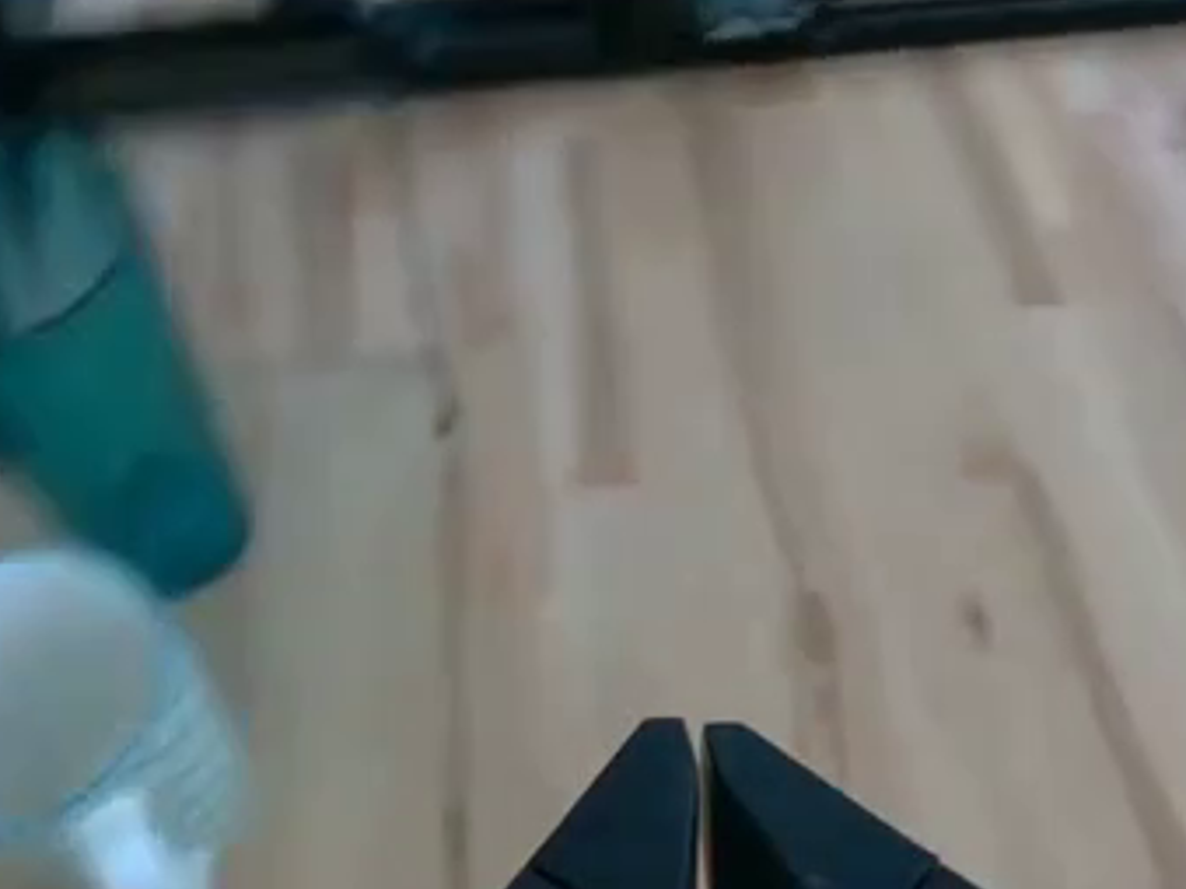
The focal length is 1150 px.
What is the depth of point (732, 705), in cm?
45.9
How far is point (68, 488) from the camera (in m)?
0.359
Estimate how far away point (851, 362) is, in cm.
54.6
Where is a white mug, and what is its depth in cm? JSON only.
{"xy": [40, 722], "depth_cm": 33.4}
